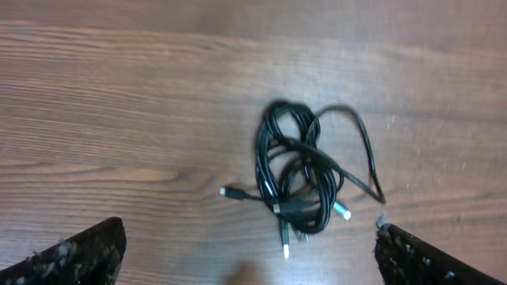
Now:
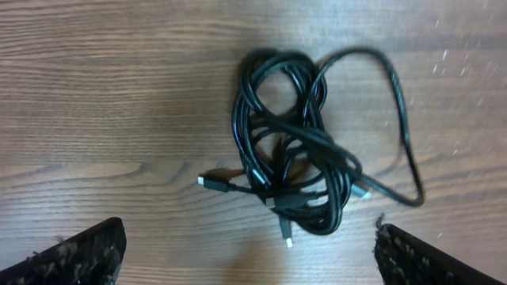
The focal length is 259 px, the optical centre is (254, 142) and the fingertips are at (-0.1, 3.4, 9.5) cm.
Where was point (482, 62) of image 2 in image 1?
[416, 125]
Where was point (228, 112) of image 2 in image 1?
[251, 139]
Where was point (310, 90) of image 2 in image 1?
[309, 127]
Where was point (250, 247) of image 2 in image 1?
[251, 258]
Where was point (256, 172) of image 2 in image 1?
[267, 184]
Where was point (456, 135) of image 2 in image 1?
[407, 173]
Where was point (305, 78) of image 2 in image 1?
[306, 120]
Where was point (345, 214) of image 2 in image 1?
[331, 231]
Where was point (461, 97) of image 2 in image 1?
[406, 147]
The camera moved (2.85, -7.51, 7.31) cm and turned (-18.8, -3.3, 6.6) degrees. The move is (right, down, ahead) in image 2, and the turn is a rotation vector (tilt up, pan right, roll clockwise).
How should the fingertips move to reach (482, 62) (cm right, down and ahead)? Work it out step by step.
Match in image 1: (416, 125)
Lens distortion: small
Corrected for the turn = (416, 125) rotated by (18.8, 3.3, -6.6) degrees = (446, 9)
Shift in y = 9 - 62 = -53 px
Pixels from centre = 9 - 142 = -133 px
Depth = (focal length · move down - pixels from centre · move ahead) / shift = (259 · (-7.51) - (-133) · 7.31) / (-53) = (-1945.09 - (-972.23)) / (-53) = -972.86 / (-53) = 18.4 cm
Right of the camera ≈ 16.4 cm
Down from the camera ≈ -5.9 cm
Offset = (right, down, depth) - fingertips = (16.4, -5.9, 18.4) - (-0.1, 3.4, 9.5) = (16.5, -9.3, 8.9) cm
Is that point where the fingertips would close? no
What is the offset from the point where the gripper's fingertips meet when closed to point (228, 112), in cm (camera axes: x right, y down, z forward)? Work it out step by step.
Match in image 1: (251, 139)
Lens distortion: small
Corrected for the turn = (251, 139) rotated by (18.8, 3.3, -6.6) degrees = (261, 50)
Shift in y = 50 - 112 = -62 px
Pixels from centre = 50 - 142 = -92 px
Depth = (focal length · move down - pixels from centre · move ahead) / shift = (259 · (-7.51) - (-92) · 7.31) / (-62) = (-1945.09 - (-672.52)) / (-62) = -1272.57 / (-62) = 20.5 cm
Right of the camera = (x - centre x) · depth / focal length = (228 - 254) · 20.5 / 259 = -2.1 cm
Down from the camera = (y - centre y) · depth / focal length = (112 - 142) · 20.5 / 259 = -2.4 cm
Offset = (right, down, depth) - fingertips = (-2.1, -2.4, 20.5) - (-0.1, 3.4, 9.5) = (-2.0, -5.8, 11.0) cm
Is that point where the fingertips would close? no
